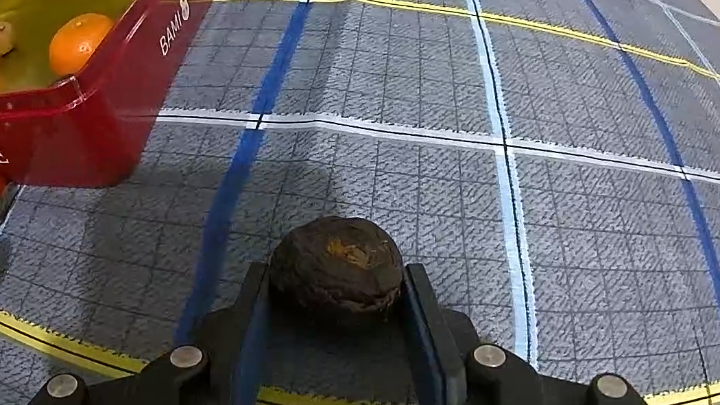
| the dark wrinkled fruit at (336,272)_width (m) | 0.036 |
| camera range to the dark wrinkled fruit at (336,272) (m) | 0.106 |
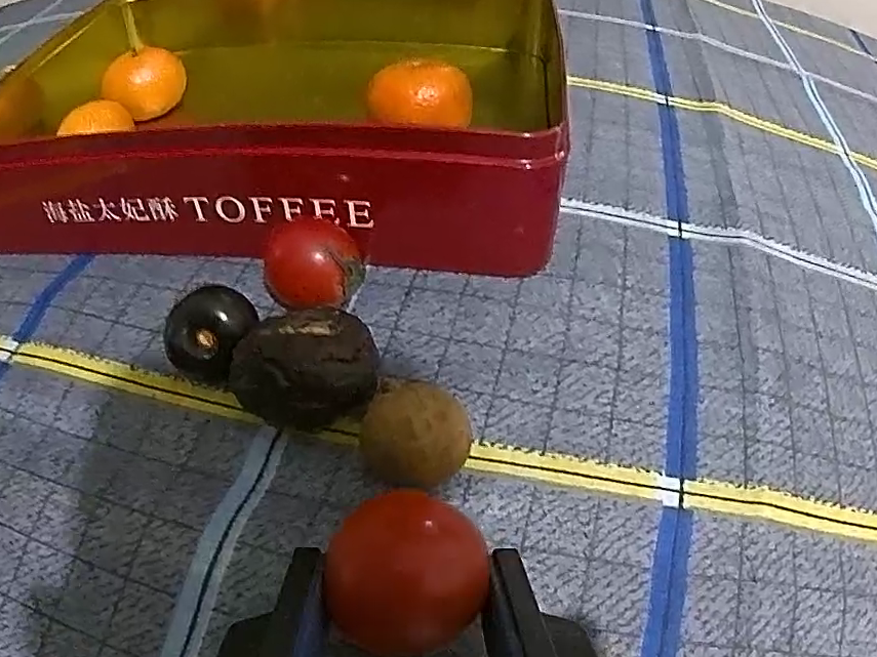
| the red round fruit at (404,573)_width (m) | 0.029 |
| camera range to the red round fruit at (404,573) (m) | 0.105 |
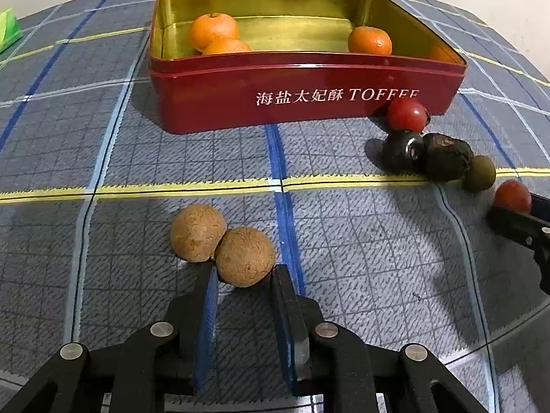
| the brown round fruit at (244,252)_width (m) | 0.023 |
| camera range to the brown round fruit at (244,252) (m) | 0.117 |
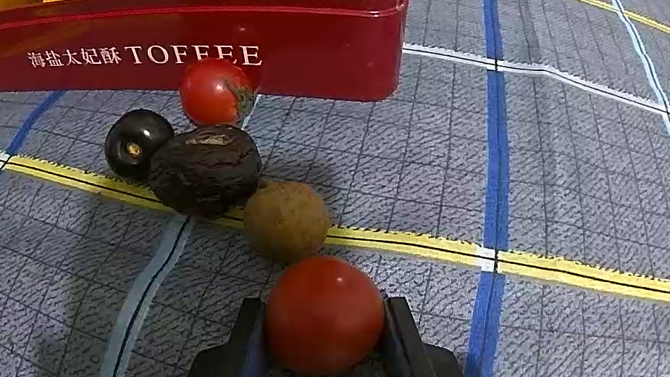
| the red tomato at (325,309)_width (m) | 0.030 |
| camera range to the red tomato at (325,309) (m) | 0.106 |
